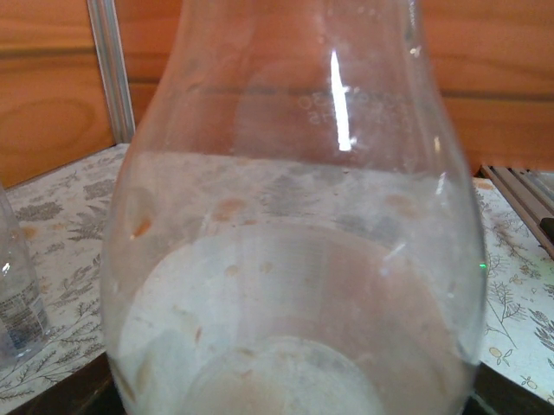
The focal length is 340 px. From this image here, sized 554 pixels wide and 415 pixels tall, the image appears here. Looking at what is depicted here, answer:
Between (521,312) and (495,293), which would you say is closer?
(521,312)

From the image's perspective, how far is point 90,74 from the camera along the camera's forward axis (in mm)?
663

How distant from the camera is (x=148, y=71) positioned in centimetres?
68.3

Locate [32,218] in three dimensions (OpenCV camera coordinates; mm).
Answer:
(-307, 14, 419)

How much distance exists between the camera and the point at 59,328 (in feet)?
0.865

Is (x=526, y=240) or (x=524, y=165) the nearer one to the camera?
(x=526, y=240)

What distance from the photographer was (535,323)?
0.899 feet

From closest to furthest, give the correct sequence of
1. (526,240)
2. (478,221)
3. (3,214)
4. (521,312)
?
(3,214) < (521,312) < (526,240) < (478,221)

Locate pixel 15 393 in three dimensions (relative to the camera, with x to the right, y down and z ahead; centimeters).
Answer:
(-16.8, 12.0, 21.5)

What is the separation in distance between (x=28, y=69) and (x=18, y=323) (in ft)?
1.634

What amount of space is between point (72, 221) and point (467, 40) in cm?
63.0

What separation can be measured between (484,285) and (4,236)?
0.386 m

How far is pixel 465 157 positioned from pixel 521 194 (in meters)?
0.128

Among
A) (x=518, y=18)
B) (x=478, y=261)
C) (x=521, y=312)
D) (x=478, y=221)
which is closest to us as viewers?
(x=521, y=312)

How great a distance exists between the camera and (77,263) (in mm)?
339

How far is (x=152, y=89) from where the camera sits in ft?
2.294

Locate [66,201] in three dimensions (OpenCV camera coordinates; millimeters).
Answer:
(-292, -7, 463)

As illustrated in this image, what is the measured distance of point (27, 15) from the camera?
526 millimetres

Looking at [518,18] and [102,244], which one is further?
[518,18]

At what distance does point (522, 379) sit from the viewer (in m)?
0.229

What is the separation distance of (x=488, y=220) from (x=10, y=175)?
0.715 metres

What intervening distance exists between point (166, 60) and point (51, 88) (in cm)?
21.0

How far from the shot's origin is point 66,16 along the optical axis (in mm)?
590
